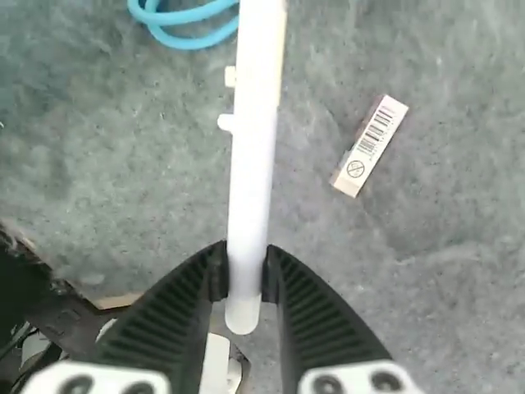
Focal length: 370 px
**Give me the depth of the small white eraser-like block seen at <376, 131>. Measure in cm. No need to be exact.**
roughly 21 cm

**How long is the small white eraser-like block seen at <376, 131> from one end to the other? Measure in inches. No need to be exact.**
roughly 2 in

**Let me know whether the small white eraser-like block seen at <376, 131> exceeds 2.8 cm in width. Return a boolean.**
false

